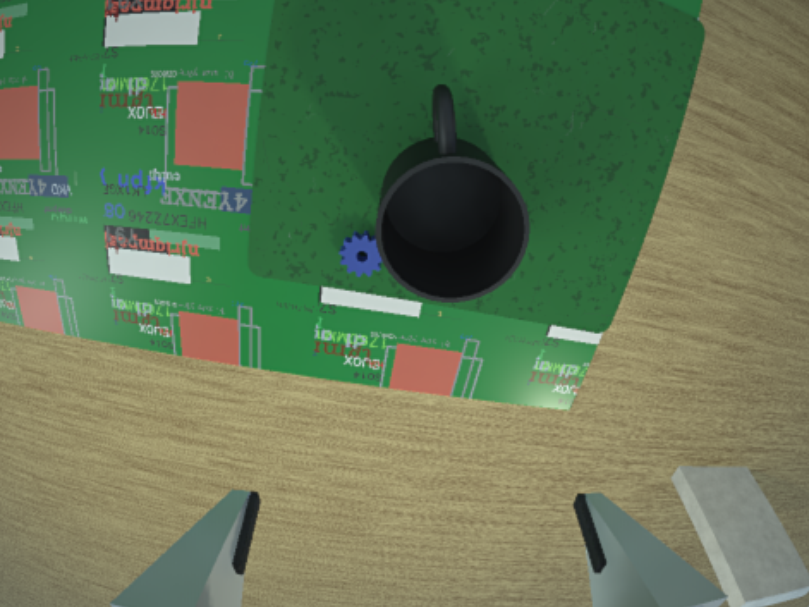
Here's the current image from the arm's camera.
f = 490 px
Relative to the gripper, the mug is on the right.
The move that takes the tool tip to the spot at [110, 79], in its own frame, is 0.210 meters left, 0.109 meters up and 0.251 meters forward.
To grasp the gear, the jaws have to slide left.
For the fingertips to be even with the mug, the arm must advance 0.240 meters.
To reach the spot at [631, 36], the hand has to go right.
The forward distance from the fingertips along the gripper's pointing direction to the gear is 0.234 meters.
Looking down the gripper's axis, the fingertips are behind the spot at [631, 36] by 0.244 meters.
